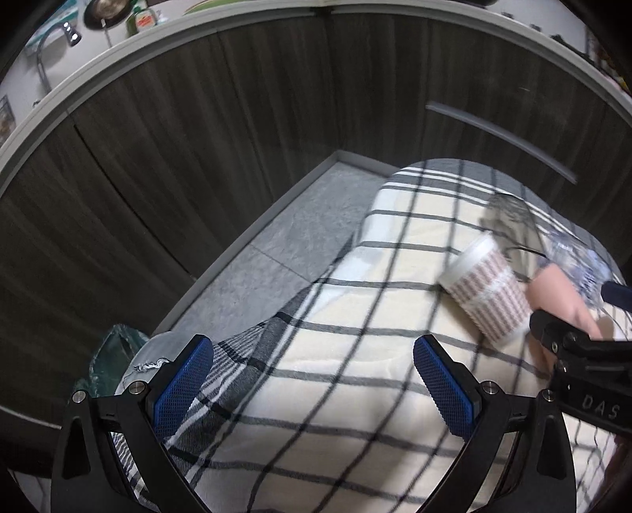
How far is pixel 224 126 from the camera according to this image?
545 millimetres

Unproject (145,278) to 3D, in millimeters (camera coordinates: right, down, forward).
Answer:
(-471, 30, 567)

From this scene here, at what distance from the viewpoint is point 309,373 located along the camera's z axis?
19.7 centimetres

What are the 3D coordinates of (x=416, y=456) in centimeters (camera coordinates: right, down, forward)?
(8.7, 15.8, 14.4)

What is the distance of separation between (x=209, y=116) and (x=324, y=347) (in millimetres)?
602

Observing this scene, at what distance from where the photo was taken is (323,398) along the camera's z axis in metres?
0.184

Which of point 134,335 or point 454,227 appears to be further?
point 134,335

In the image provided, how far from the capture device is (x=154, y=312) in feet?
2.113

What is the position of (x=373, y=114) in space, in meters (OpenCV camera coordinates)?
(0.233, -0.596, 0.785)

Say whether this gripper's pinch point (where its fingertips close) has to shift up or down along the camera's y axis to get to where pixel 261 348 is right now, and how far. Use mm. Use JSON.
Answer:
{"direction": "down", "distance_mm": 35}

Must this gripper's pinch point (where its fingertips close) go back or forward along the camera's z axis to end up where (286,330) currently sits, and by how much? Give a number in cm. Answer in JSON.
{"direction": "forward", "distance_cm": 8.9}

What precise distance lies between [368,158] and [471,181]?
76.4 cm

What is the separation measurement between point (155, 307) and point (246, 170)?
0.520m

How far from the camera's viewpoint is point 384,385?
183 millimetres

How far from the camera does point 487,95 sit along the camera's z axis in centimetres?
44.3

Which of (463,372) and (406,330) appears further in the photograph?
(406,330)

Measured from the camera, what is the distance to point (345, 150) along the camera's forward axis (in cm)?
102.6

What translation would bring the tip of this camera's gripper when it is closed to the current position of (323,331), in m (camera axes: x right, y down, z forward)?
(0.010, 0.024, 0.087)

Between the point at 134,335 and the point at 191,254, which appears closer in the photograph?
the point at 134,335

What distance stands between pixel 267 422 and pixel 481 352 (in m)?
0.206

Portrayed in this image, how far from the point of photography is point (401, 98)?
65.5 centimetres

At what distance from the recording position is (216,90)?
45.7 centimetres

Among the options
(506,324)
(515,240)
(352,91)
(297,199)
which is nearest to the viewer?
(506,324)

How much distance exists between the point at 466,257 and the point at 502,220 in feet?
0.508

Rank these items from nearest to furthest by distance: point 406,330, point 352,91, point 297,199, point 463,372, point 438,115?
point 463,372, point 406,330, point 438,115, point 352,91, point 297,199

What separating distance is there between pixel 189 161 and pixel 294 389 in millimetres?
584

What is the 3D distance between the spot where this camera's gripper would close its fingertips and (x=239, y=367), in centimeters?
9.8
